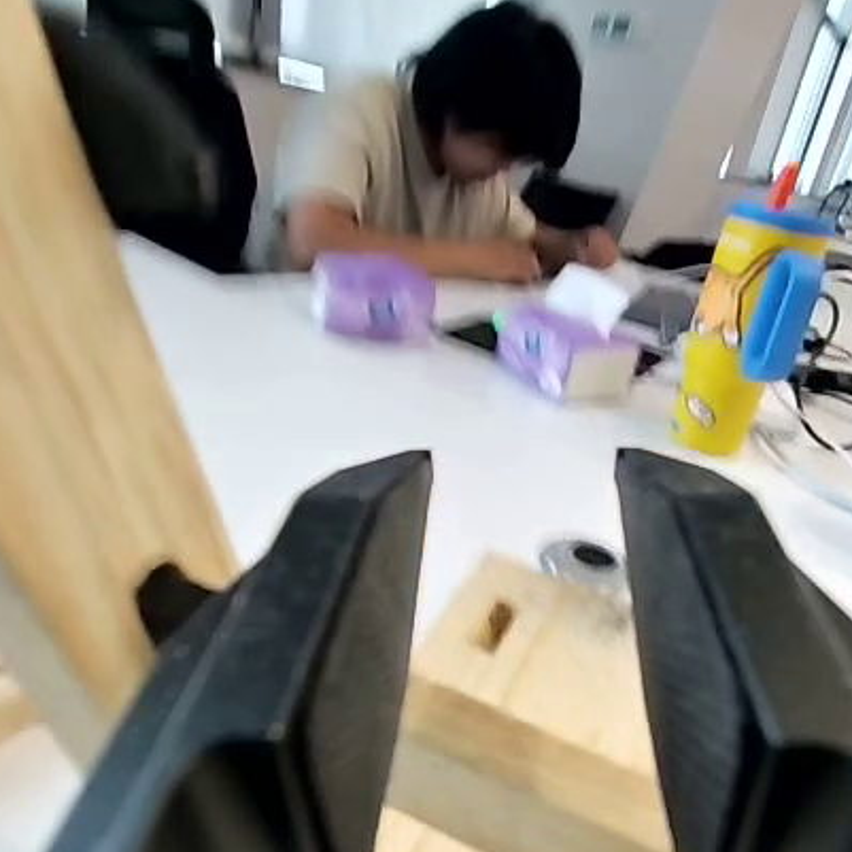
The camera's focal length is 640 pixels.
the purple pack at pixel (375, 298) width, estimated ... 12.4cm
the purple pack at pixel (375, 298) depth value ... 67.9cm
